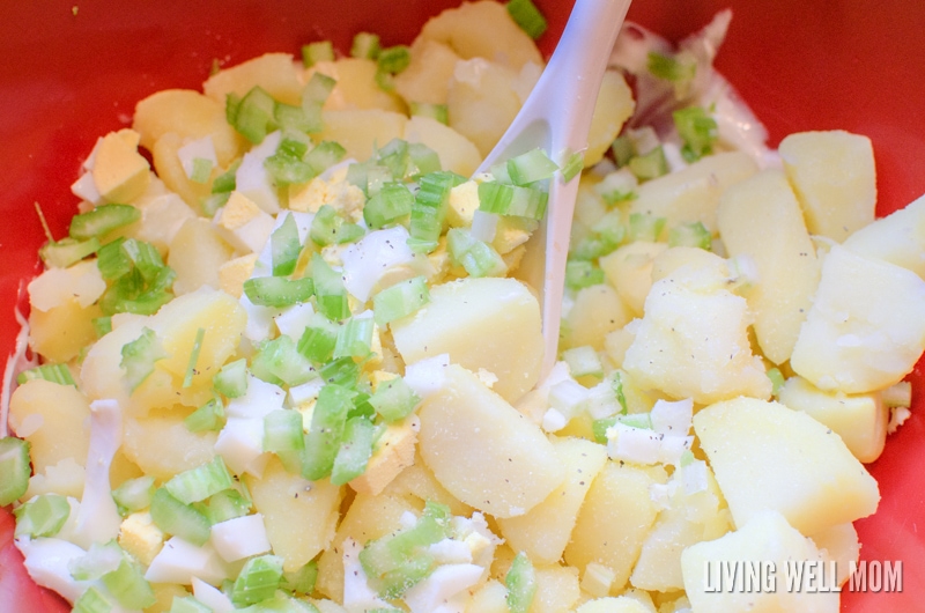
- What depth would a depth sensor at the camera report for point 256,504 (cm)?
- approx. 20.3 cm
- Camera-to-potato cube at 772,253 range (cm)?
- approx. 22.5 cm
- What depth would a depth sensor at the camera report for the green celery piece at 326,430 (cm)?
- approx. 19.6 cm
